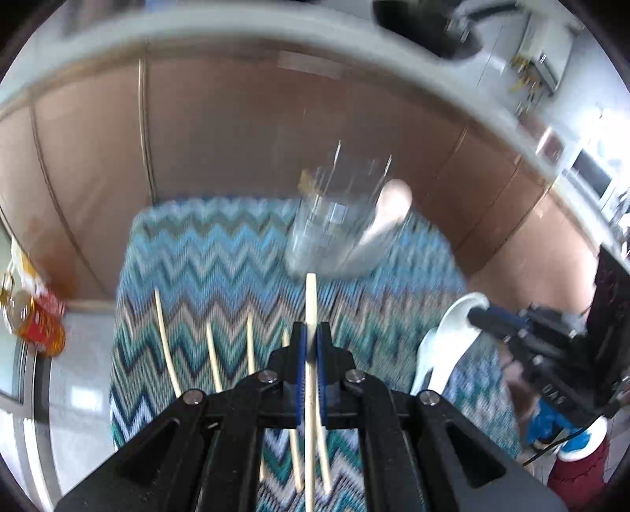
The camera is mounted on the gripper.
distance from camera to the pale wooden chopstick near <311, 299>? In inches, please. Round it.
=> 5
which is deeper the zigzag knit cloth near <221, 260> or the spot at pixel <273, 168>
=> spot at pixel <273, 168>
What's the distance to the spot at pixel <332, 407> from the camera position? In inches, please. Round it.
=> 3
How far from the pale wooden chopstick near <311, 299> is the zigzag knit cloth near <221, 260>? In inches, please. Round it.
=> 9
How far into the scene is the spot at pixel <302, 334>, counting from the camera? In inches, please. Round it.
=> 4
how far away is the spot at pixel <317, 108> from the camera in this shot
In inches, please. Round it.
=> 12
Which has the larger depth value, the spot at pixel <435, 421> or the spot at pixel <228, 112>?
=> spot at pixel <228, 112>
